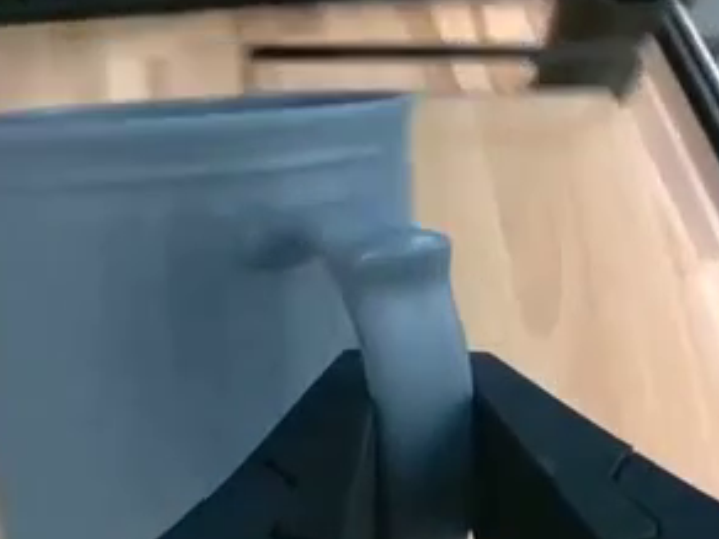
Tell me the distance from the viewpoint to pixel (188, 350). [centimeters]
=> 13.8 centimeters
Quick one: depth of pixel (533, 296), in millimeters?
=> 368 millimeters
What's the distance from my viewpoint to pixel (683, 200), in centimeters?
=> 59.1 centimeters
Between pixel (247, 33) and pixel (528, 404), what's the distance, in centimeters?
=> 58.9 centimeters
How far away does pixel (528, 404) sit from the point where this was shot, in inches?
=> 3.5 inches
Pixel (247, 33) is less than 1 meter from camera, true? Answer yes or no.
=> yes
